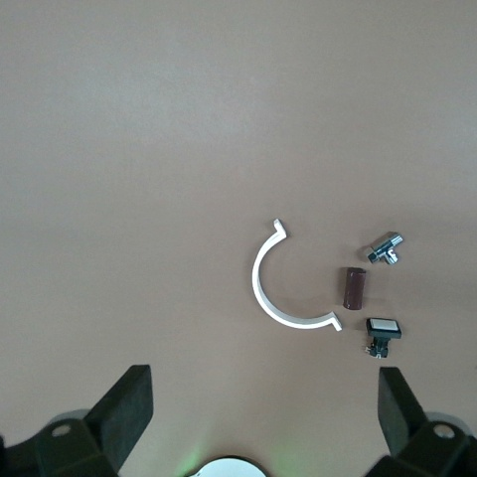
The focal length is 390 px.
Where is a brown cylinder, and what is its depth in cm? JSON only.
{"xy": [356, 275], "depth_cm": 58.4}
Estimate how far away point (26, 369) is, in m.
0.669
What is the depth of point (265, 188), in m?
0.581
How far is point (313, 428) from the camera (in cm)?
67.4
